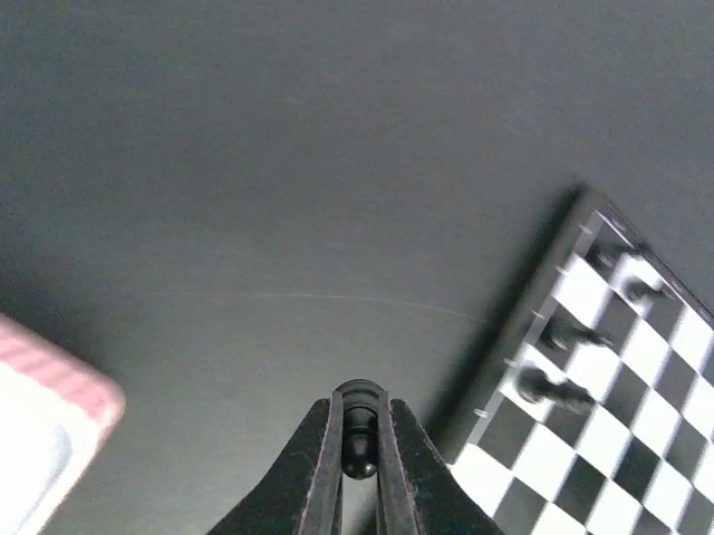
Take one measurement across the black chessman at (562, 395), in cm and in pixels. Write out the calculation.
Real size ≈ 4.2 cm
Endpoints: (518, 379), (592, 407)
Size in pixels = √((592 − 518)² + (407 − 379)²) = 79 px
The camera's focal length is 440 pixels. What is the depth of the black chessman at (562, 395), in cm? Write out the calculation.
Depth = focal length × real size / size in pixels = 440 × 4.2 / 79 = 23.4 cm
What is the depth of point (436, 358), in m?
0.239
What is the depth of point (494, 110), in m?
0.263
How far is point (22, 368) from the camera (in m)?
0.146
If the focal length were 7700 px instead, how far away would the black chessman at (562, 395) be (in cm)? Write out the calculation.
Depth = focal length × real size / size in pixels = 7700 × 4.2 / 79 = 409.4 cm
